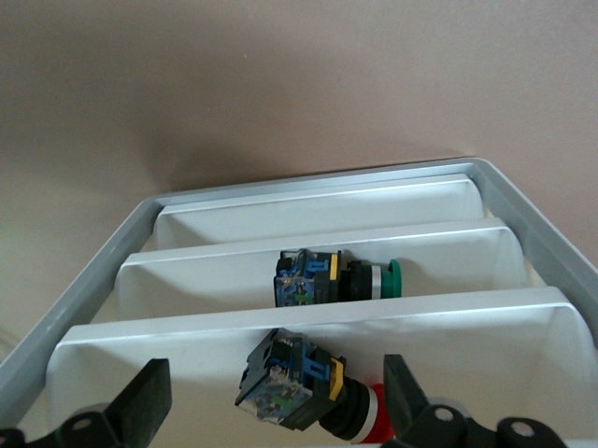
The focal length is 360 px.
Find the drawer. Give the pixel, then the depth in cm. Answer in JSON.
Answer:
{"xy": [103, 369], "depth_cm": 19.4}

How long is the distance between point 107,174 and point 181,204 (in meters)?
0.074

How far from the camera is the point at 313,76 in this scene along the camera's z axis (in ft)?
0.844

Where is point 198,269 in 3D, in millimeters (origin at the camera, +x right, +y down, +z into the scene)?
(-69, 28, 243)

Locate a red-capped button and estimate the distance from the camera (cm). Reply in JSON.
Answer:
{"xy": [309, 388], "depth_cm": 16.3}

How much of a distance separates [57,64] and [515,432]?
339 mm

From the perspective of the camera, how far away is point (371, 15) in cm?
23.4

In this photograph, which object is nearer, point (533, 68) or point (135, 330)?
point (135, 330)

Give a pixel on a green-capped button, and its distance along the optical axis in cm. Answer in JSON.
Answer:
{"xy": [341, 278], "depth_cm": 21.7}

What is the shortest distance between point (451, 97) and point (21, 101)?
12.92 inches

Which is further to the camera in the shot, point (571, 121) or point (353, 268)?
point (571, 121)

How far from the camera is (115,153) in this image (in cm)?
30.1

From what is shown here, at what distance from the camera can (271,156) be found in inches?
11.55

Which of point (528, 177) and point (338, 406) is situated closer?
point (338, 406)

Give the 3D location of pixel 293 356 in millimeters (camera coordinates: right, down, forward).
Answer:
(-4, 60, 169)

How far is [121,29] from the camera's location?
0.248m

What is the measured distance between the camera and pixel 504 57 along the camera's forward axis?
242 millimetres

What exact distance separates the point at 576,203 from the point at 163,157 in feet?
1.128

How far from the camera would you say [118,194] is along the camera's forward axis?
324 mm

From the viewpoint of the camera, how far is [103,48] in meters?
0.256
